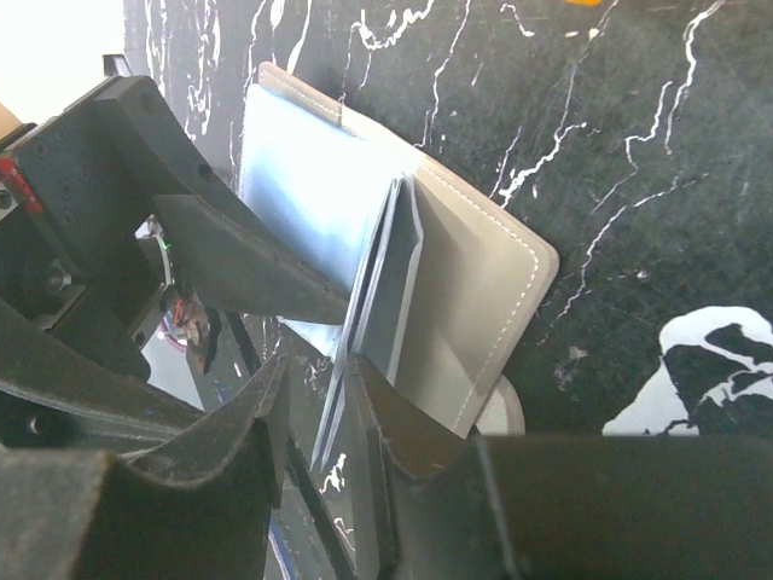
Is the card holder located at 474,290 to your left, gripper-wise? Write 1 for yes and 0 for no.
0
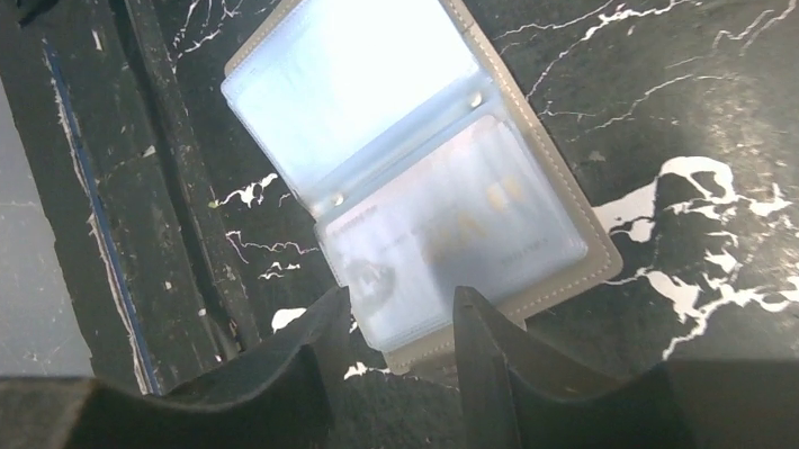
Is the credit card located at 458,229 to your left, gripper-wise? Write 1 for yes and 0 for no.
0
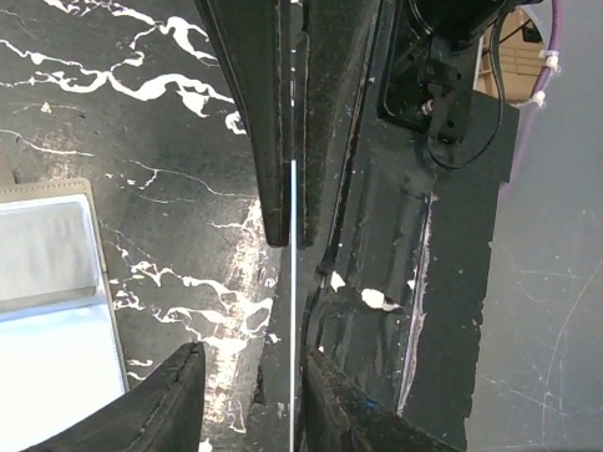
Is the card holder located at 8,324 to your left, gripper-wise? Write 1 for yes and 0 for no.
1
